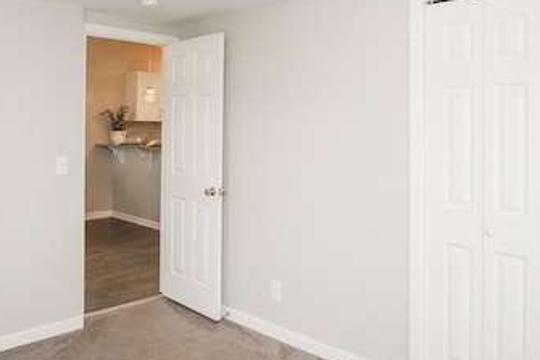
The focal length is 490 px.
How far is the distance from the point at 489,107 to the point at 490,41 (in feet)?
1.10

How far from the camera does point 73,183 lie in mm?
3645

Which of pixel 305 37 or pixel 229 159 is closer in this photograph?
pixel 305 37

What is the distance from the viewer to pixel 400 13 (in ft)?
8.79

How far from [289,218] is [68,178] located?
5.37 ft

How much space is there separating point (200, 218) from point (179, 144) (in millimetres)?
639

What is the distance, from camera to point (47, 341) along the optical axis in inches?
139

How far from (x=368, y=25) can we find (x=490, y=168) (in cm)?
108

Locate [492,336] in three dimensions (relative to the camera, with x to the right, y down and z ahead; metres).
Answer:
(1.12, 0.77, 2.57)

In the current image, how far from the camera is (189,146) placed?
3947 millimetres

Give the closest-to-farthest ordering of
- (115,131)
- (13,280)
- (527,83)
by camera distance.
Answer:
(527,83)
(13,280)
(115,131)

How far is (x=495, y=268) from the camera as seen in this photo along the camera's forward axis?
2521 millimetres

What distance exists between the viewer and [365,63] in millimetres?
2875

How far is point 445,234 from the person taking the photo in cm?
268

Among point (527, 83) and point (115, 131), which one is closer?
point (527, 83)

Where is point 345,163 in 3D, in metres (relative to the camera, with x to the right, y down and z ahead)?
(0.47, -0.11, 3.05)

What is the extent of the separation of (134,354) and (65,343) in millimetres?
544

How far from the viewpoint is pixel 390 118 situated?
9.16 ft

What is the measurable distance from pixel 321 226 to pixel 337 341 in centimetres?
71

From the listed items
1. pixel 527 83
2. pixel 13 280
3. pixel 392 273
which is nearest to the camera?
pixel 527 83

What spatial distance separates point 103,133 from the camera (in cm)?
737

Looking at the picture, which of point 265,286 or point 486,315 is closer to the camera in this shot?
point 486,315

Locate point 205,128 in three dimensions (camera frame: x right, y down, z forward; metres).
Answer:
(-0.50, -0.41, 3.79)
